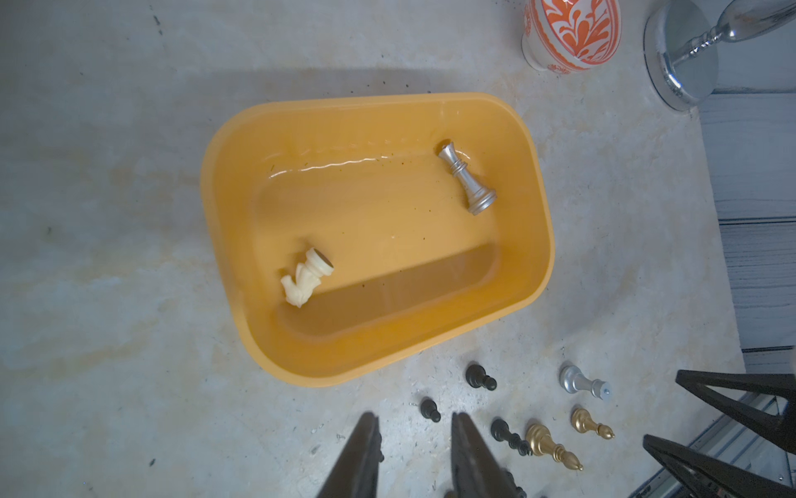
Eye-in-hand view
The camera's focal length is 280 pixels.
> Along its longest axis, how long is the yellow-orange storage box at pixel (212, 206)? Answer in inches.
9.5 in
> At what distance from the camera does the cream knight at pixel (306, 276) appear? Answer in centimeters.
21.0 cm
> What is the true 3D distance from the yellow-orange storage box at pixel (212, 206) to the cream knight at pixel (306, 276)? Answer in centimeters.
7.6 cm
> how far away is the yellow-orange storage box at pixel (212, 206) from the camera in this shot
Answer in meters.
0.153 m
